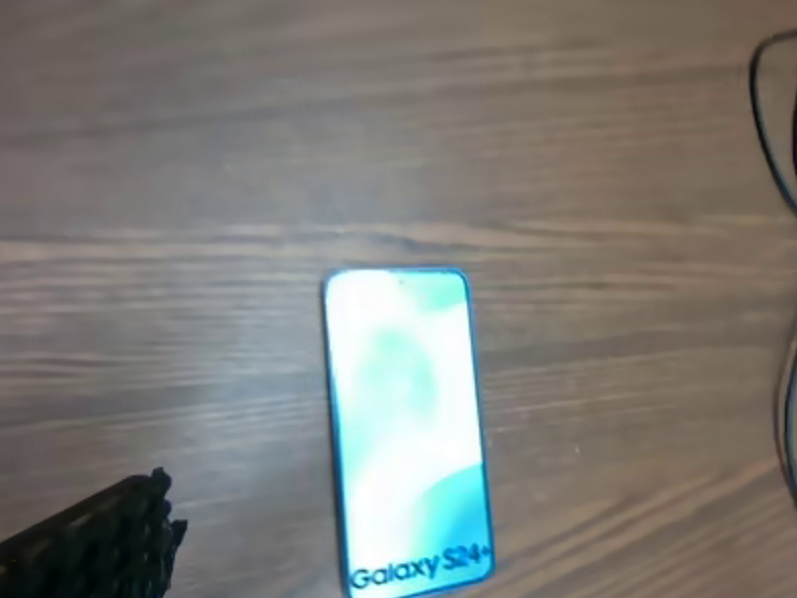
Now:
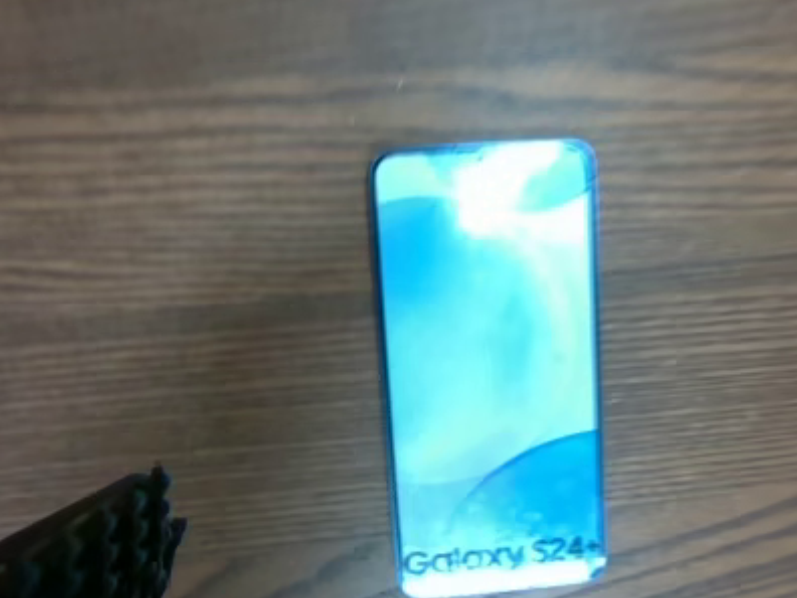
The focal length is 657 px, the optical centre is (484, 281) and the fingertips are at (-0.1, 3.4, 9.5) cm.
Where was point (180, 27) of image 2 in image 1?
[194, 189]
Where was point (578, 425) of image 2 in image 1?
[469, 462]
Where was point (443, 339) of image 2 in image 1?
[379, 399]
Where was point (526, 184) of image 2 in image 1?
[427, 294]
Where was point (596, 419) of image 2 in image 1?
[482, 457]
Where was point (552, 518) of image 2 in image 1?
[456, 532]
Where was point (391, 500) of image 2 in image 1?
[339, 529]
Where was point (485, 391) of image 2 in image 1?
[407, 438]
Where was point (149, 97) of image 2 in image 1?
[170, 235]
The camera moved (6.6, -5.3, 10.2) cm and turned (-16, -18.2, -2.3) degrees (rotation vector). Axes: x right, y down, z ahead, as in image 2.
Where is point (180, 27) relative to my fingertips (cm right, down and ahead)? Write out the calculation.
In image 1: (194, 189)
Lens distortion: small
With the camera's turn undone = (194, 189) rotated by (16, 18.2, 2.3) degrees = (415, -3)
Shift in x = 415 − 180 = 235 px
Pixels from centre = 415 − 484 = -69 px
Depth = (focal length × move right − pixels from centre × move ahead) / shift = (657 × 6.6 − (-69) × 10.2) / 235 = (4336.2 − (-703.8)) / 235 = 5040 / 235 = 21.4 cm
Right of the camera ≈ -10.0 cm
Down from the camera ≈ -8.4 cm
Offset = (right, down, depth) − fingertips = (-10.0, -8.4, 21.4) − (-0.1, 3.4, 9.5) = (-9.9, -11.8, 11.9) cm
If I closed now, would that point be between the fingertips? no
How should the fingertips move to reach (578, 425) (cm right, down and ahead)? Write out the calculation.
In image 1: (469, 462)
Lens distortion: small
With the camera's turn undone = (469, 462) rotated by (16, 18.2, 2.3) degrees = (678, 280)
Shift in y = 280 − 425 = -145 px
Pixels from centre = 280 − 281 = -1 px
Depth = (focal length × move down − pixels from centre × move ahead) / shift = (657 × (-5.3) − (-1) × 10.2) / (-145) = (-3482.1 − (-10.2)) / (-145) = -3471.9 / (-145) = 23.9 cm
Right of the camera = (x − centre x) × depth / focal length = (578 − 484) × 23.9 / 657 = 3.4 cm
Down from the camera = (y − centre y) × depth / focal length = (425 − 281) × 23.9 / 657 = 5.2 cm
Offset = (right, down, depth) − fingertips = (3.4, 5.2, 23.9) − (-0.1, 3.4, 9.5) = (3.5, 1.8, 14.4) cm
If I closed now, would that point be between the fingertips? no
